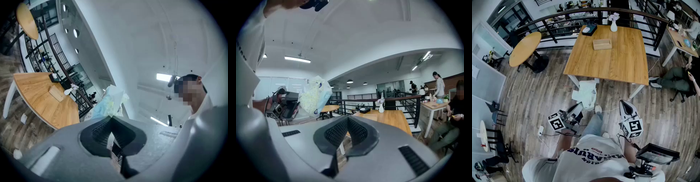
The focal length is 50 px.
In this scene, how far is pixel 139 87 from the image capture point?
3085 millimetres

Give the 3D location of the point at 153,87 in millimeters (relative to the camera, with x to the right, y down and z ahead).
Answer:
(2050, -168, 2470)

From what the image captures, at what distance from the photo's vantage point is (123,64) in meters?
2.147

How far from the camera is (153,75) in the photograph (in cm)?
217.6

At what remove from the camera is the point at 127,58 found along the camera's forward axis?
7.161 ft

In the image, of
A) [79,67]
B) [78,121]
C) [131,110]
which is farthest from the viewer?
[79,67]

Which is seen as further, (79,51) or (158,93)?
(79,51)

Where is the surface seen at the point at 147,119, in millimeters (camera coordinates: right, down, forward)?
(2888, 2460, 3983)

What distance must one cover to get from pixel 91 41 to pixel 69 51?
3156 mm

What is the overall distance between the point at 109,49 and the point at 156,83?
251.7 cm

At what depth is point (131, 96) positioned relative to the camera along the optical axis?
3.071 meters

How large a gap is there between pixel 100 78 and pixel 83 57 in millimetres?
3314

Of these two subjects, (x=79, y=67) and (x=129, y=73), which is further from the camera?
(x=79, y=67)

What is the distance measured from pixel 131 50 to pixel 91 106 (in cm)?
296.3

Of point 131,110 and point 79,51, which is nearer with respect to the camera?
point 131,110

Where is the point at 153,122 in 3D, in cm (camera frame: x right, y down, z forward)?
(313.6, 243.1, 345.3)

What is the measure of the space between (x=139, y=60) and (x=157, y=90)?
1714 millimetres

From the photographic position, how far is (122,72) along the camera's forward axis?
2246mm

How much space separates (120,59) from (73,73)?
580.4cm

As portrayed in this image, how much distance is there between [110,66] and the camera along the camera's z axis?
5.950ft

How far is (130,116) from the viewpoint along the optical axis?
3775 mm

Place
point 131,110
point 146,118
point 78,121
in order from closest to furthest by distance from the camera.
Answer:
point 78,121, point 131,110, point 146,118

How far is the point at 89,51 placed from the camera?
455.9 cm
